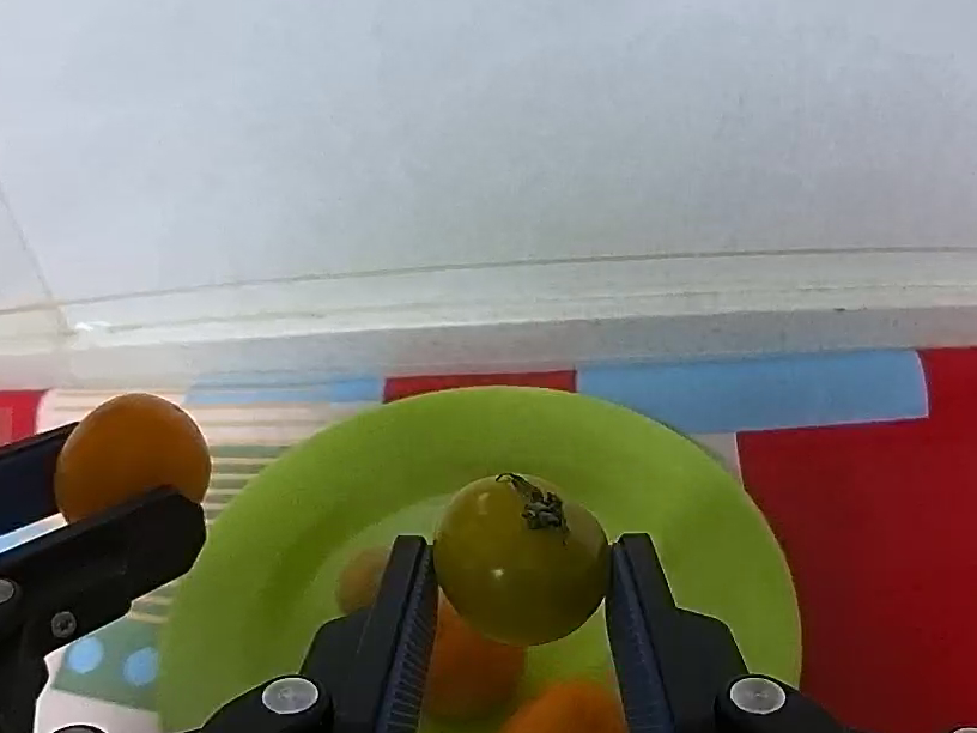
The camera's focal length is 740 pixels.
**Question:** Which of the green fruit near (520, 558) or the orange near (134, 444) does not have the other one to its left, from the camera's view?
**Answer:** the orange

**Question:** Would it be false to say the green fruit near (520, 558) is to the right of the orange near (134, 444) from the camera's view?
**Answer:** no

